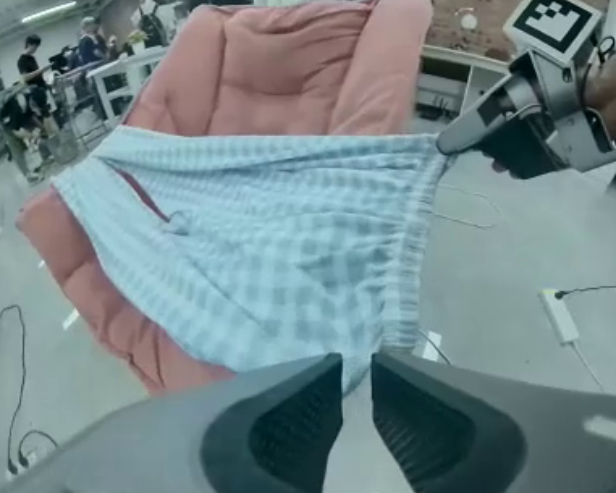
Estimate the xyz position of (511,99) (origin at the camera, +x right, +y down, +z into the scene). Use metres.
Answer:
(0.167, -0.126, 0.141)

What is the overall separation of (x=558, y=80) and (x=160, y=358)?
544mm

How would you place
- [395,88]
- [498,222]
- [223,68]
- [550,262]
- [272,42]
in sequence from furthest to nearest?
[498,222]
[550,262]
[223,68]
[272,42]
[395,88]

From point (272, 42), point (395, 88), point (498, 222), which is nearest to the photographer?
point (395, 88)

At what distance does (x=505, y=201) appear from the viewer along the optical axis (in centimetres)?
116.5

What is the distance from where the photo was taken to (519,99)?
0.446 ft

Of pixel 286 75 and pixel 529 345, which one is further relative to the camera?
pixel 529 345

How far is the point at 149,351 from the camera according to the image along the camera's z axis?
333 millimetres

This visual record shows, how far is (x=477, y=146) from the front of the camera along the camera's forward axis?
0.628ft

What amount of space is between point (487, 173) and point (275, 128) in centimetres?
159.5

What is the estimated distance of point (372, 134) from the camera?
29.2 centimetres

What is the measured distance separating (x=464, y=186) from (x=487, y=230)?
1.317 feet

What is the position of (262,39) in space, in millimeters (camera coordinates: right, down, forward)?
(-122, -468, 458)

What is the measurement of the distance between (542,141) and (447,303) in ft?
2.554

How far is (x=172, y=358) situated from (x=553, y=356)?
111.5 centimetres

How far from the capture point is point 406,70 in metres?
0.290

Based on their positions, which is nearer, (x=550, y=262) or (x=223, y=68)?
(x=223, y=68)

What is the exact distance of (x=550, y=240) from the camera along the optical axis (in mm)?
924

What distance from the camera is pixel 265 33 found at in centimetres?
45.0

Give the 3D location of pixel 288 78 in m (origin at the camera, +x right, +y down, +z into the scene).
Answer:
(-0.055, -0.374, 0.484)

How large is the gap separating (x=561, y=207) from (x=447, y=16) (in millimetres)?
2100

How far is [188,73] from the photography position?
1.655ft

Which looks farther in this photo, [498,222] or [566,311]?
[498,222]
